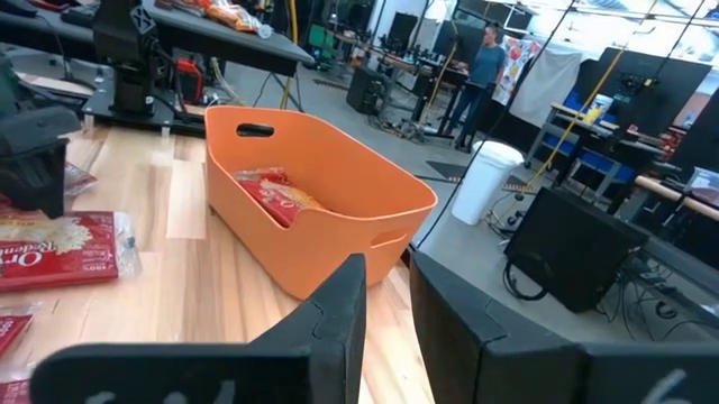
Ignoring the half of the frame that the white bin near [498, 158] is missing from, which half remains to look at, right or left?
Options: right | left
right

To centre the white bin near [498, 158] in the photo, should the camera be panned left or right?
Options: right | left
right

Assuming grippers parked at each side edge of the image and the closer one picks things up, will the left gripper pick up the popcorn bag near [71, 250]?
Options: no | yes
yes

